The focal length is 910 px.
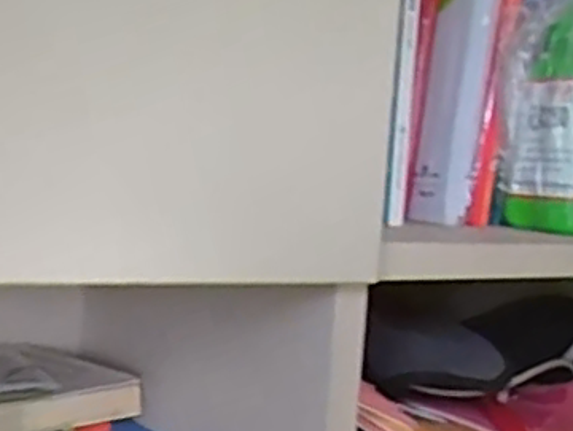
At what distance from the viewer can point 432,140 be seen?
2.028ft

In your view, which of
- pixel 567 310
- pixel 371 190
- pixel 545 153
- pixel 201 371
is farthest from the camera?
pixel 567 310

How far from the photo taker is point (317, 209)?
0.422 m

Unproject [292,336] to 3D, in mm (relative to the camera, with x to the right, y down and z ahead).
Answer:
(3, 60, 451)

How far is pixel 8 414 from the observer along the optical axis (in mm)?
512

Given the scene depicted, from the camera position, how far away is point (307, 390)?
17.18 inches

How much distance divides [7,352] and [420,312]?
302mm

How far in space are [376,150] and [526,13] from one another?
23.0 centimetres

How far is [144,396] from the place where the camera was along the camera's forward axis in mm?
591

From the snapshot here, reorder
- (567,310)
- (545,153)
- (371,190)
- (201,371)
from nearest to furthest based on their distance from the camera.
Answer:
(371,190) → (201,371) → (545,153) → (567,310)

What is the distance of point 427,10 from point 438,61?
0.134ft

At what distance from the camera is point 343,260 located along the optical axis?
0.415 m

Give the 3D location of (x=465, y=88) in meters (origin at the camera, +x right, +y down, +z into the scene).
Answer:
(0.118, -0.084, 0.596)

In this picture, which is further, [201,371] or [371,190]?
[201,371]

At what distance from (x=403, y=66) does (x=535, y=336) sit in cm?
27.8

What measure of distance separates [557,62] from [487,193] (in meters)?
0.097

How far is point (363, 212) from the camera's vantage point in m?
0.409

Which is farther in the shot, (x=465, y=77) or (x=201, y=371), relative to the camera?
(x=465, y=77)

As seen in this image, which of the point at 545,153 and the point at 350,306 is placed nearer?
the point at 350,306

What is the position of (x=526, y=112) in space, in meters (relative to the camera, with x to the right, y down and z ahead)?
(0.158, -0.068, 0.594)

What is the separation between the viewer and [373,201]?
1.337 feet

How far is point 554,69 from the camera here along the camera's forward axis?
22.68 inches

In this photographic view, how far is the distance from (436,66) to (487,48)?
1.50 inches
